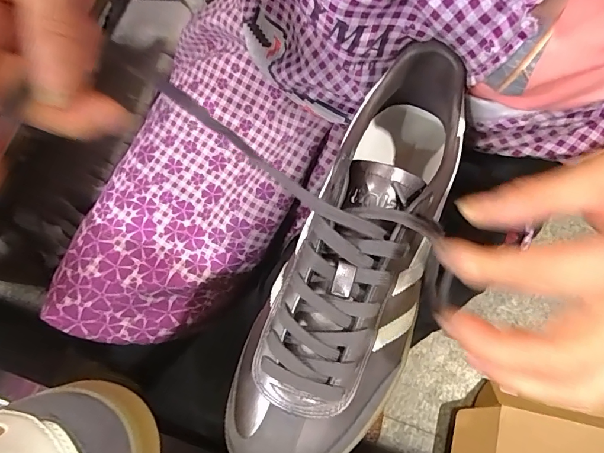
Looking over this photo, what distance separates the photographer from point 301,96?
32.5cm

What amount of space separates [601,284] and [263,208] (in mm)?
260

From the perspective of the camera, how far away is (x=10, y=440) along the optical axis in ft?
0.505

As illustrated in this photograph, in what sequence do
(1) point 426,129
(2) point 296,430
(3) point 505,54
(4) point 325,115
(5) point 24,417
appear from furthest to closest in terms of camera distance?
1. (4) point 325,115
2. (1) point 426,129
3. (2) point 296,430
4. (3) point 505,54
5. (5) point 24,417

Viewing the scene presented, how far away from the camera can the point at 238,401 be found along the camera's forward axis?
23.6 cm

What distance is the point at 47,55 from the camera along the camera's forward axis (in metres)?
0.173

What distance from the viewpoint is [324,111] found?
1.072 feet

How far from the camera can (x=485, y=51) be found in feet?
0.673

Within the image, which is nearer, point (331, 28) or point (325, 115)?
point (331, 28)

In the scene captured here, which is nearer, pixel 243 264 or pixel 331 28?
pixel 331 28

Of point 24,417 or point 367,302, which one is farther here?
point 367,302

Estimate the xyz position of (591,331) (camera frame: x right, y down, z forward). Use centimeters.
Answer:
(10.5, 3.8, 14.2)

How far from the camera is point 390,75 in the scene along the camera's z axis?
0.250m

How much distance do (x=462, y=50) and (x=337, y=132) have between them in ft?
0.427

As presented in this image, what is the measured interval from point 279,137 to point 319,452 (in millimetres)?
246

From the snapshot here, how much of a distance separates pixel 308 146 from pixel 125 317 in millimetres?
240

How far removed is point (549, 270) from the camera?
0.485 feet

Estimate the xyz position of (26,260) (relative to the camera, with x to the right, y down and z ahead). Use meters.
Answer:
(-0.513, 0.065, 0.817)

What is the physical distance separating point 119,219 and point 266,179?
0.152m

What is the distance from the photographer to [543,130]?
26.7 cm

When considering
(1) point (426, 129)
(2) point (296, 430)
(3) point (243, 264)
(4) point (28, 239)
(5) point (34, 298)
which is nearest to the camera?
(2) point (296, 430)

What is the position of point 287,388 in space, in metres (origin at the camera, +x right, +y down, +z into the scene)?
(-0.007, 0.088, 0.223)

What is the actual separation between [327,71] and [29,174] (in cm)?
78.9
